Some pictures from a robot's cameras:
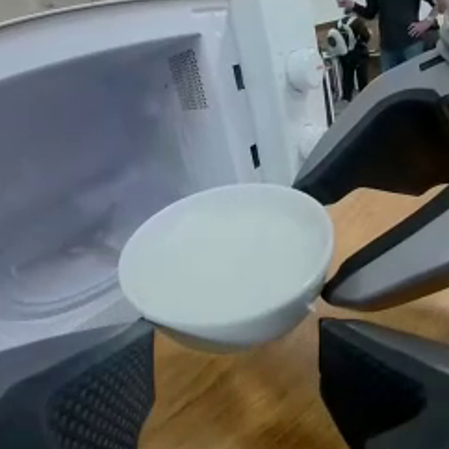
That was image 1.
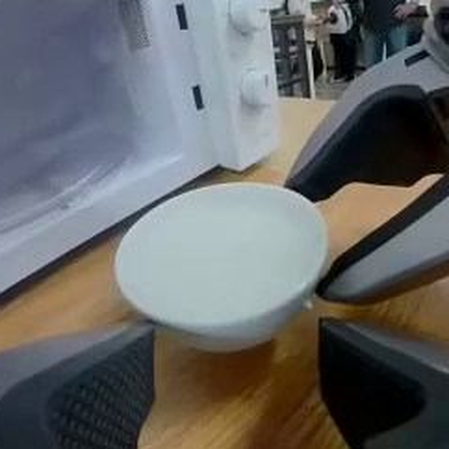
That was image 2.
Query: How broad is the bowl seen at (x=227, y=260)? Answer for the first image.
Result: 73 mm
